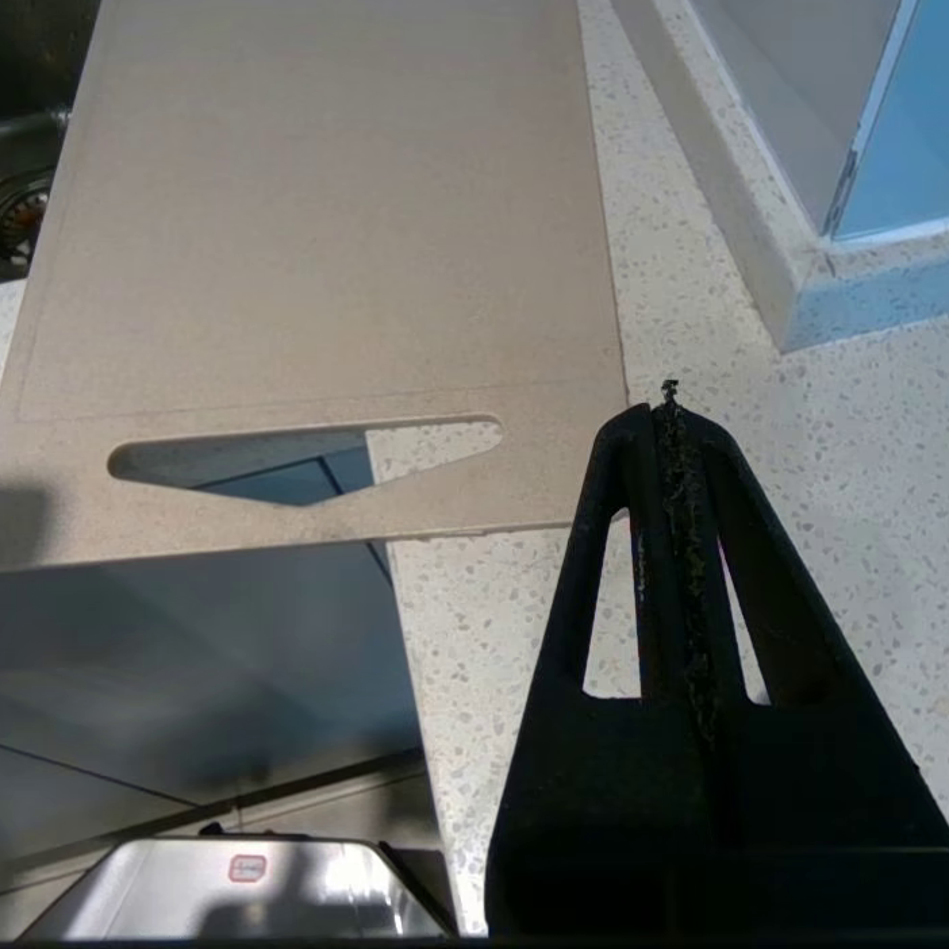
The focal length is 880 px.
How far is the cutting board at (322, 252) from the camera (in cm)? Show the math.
Actual size ≈ 24.4 cm
Edges: (31, 275), (603, 230)
Size in pixels = sqrt((603 - 31)^2 + (275 - 230)^2) = 574 px
Depth = focal length * actual size / size in pixels = 880 * 24.4 / 574 = 37.4 cm
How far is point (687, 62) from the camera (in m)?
0.347
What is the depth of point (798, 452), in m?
0.330
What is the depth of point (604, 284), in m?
0.361
